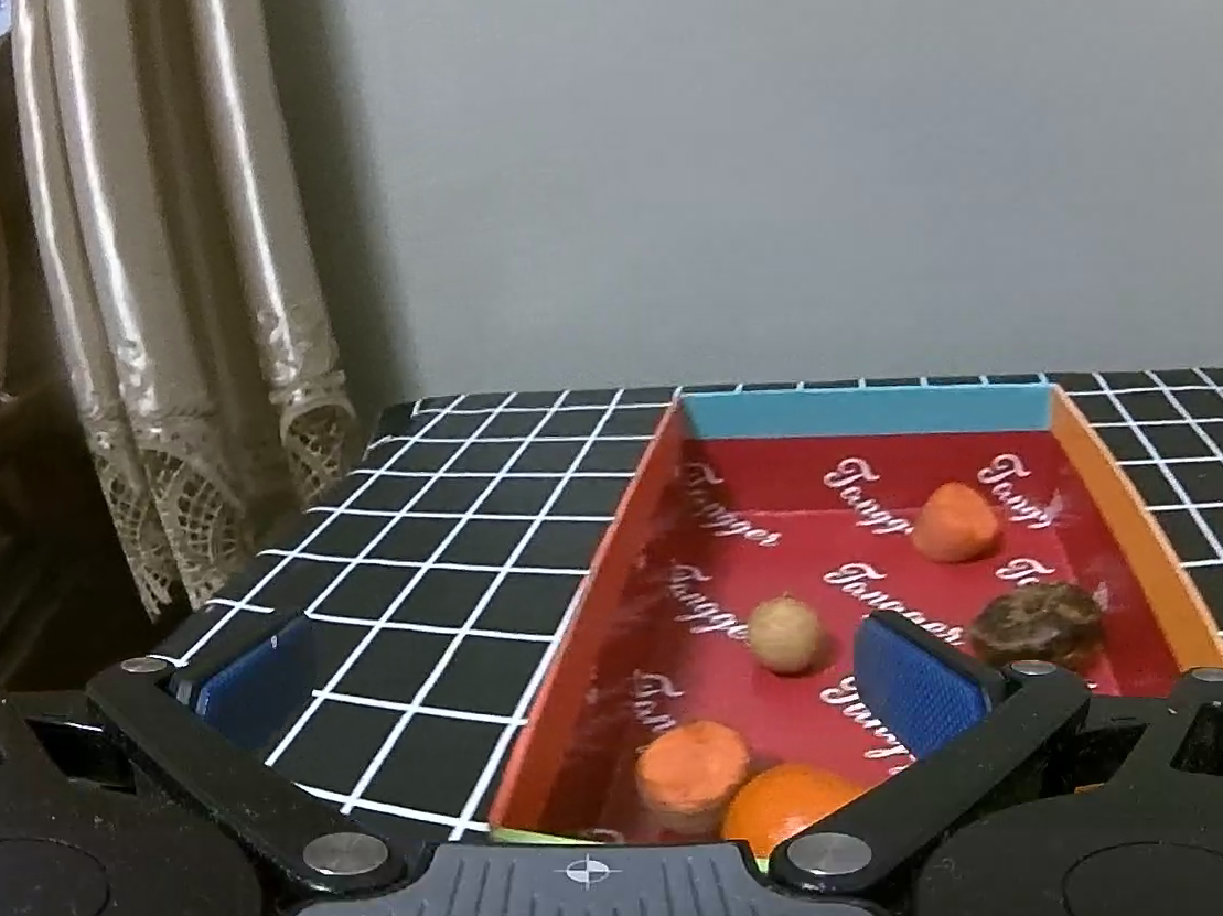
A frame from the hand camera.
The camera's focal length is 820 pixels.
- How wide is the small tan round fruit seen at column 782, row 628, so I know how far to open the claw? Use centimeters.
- 2.3 cm.
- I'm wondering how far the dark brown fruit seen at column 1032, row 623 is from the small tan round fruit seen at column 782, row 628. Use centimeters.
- 7.9 cm.
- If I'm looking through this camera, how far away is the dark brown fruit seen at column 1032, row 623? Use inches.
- 8.5 in.
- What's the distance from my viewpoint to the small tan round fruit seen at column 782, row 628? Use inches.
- 9.6 in.
